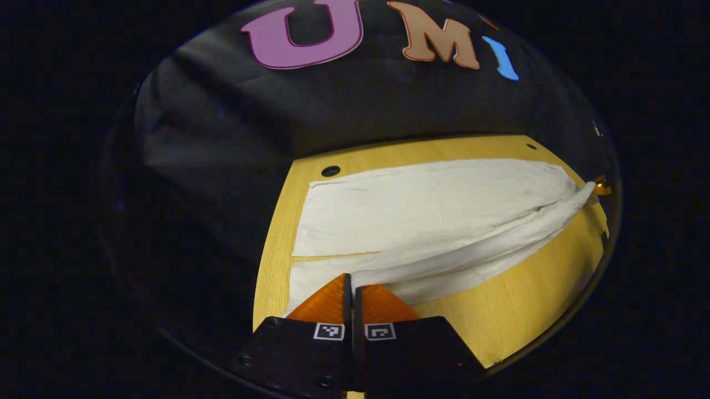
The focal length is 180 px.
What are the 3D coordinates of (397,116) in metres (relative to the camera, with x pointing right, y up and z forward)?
(0.102, 0.235, 0.367)

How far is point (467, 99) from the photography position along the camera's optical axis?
0.321 meters

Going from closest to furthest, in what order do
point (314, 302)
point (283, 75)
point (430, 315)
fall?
point (314, 302)
point (430, 315)
point (283, 75)

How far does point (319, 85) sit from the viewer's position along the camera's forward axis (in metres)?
0.292

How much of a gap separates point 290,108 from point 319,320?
1.369 ft

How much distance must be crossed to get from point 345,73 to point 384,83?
8.8 centimetres

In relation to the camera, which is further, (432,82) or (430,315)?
(432,82)

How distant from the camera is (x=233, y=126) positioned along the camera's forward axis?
1.019 feet

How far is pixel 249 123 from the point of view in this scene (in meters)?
0.320

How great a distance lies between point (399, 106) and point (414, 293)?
0.414 meters

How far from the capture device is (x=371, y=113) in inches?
14.26

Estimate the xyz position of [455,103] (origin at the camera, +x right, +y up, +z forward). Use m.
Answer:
(0.259, 0.290, 0.335)

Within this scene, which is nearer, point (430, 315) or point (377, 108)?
point (430, 315)

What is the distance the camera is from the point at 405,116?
0.369 m

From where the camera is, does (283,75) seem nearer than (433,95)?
Yes

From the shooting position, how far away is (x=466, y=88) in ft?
0.971

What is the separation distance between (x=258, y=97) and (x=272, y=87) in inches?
1.54

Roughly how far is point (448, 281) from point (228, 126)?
1.724 feet

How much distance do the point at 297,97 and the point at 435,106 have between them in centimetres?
32.5

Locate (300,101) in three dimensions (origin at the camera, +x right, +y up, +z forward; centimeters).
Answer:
(-11.9, 25.2, 31.7)

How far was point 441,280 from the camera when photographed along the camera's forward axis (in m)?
0.155

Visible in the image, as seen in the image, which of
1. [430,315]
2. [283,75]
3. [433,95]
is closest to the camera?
[430,315]

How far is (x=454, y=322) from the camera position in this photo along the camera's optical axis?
11.9 centimetres
